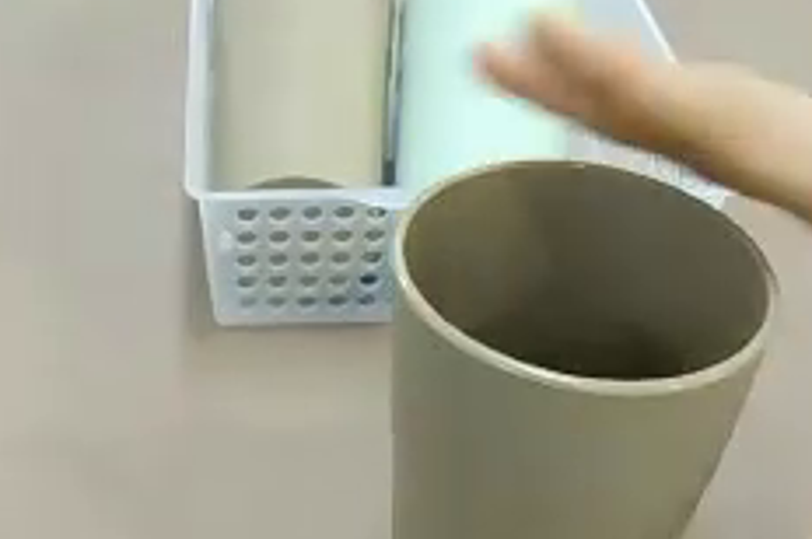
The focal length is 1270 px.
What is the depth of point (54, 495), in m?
0.419
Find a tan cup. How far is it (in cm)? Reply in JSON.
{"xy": [582, 316], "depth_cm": 33.1}
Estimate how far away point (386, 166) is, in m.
0.513
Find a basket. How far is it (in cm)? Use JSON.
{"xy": [295, 257], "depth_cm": 46.8}
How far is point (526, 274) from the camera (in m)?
0.325
